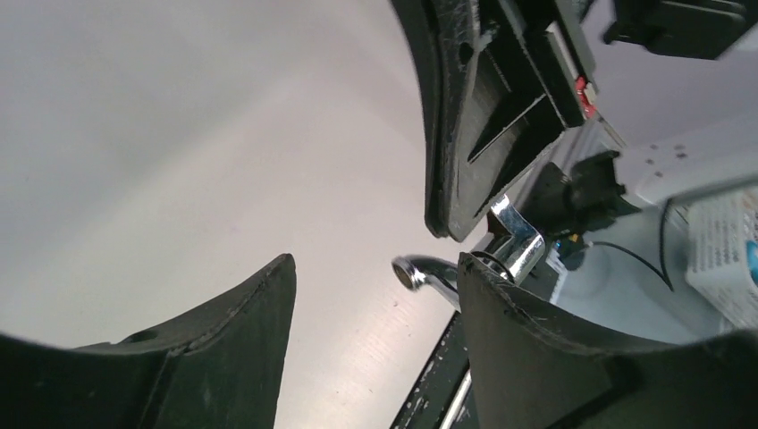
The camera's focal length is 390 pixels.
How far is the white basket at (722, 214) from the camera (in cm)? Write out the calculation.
Real size ≈ 22.5 cm
Edges: (722, 196), (722, 313)
Size in pixels = 313 - 196 = 117 px
Distance = focal length * real size / size in pixels = 390 * 22.5 / 117 = 75.0 cm
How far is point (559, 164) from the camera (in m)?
0.655
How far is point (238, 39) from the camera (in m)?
0.451
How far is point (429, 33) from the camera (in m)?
0.175
